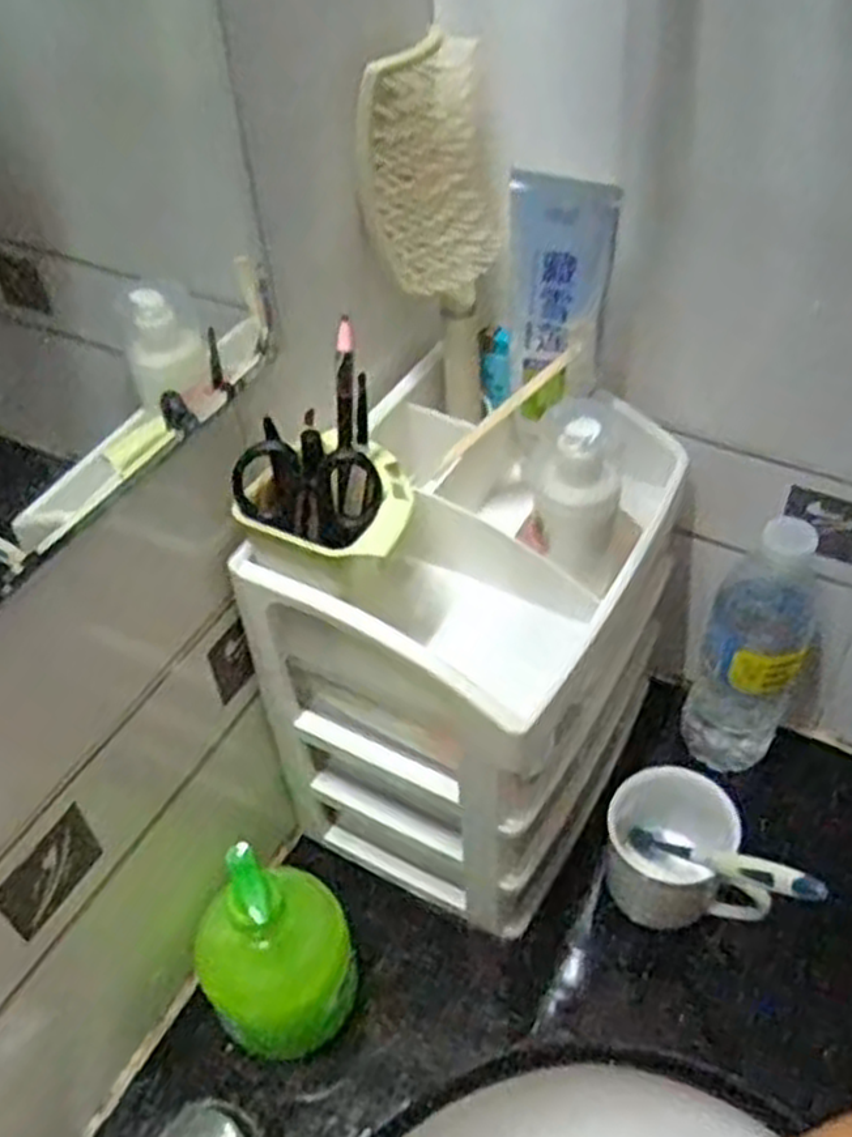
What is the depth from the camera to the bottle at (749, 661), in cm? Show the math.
Opposite edges: (799, 518), (715, 771)
Physical size across the view ≈ 17.5 cm
Size in pixels = √((799 − 715)² + (771 − 518)²) = 267 px
Focal length ≈ 990 px
Depth = focal length × physical size ÷ size in pixels = 990 × 17.5 ÷ 267 = 64.9 cm
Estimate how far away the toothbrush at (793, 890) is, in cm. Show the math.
Opposite edges: (628, 837), (830, 894)
Physical size across the view ≈ 12.4 cm
Size in pixels = √((830 − 628)² + (894 − 837)²) = 210 px
Depth = focal length × physical size ÷ size in pixels = 990 × 12.4 ÷ 210 = 58.5 cm
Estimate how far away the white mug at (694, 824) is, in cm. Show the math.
Opposite edges: (610, 896), (770, 896)
Physical size across the view ≈ 10.2 cm
Size in pixels = 770 − 610 = 160 px
Depth = focal length × physical size ÷ size in pixels = 990 × 10.2 ÷ 160 = 63.1 cm
